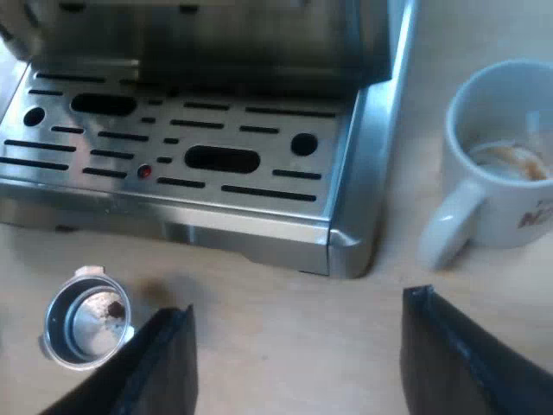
In this image, the depth of the metal holder at pixel column 86, row 322 is roughly 349 millimeters.
In this image, the depth of the surface at column 196, row 74 is roughly 403 millimeters.
In this image, the depth of the surface at column 143, row 92 is roughly 407 millimeters.
